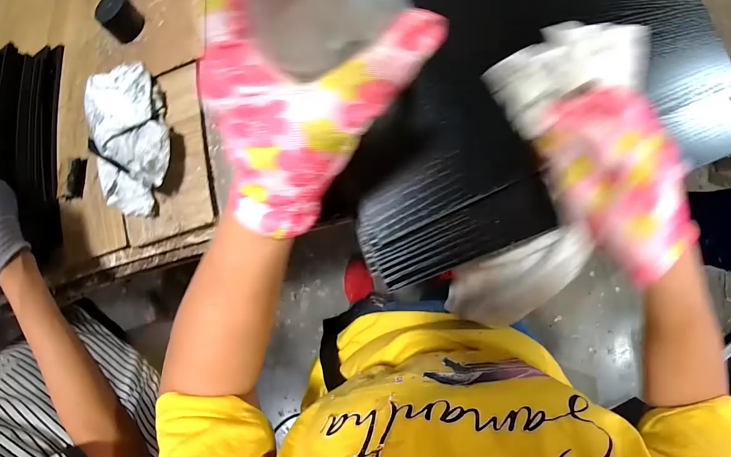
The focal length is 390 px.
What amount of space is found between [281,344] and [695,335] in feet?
3.959

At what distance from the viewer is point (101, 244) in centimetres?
41.6

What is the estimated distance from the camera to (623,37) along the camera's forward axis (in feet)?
0.725

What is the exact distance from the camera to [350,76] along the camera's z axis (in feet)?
0.454

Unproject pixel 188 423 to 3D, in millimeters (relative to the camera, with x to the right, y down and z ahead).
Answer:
(-129, 130, 222)

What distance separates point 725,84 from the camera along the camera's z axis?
24.8 cm

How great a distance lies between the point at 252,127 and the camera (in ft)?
0.512

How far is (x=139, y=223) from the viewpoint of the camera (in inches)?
16.27

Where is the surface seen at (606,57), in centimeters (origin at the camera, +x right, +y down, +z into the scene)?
(16.6, -12.7, 21.5)

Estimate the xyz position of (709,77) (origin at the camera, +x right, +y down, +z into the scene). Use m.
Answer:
(0.338, -0.166, 0.250)

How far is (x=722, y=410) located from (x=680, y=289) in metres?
0.132

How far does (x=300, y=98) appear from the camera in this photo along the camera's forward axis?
0.145m

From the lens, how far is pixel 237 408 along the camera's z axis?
25.3 cm

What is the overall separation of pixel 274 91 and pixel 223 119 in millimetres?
29

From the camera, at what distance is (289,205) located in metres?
0.192
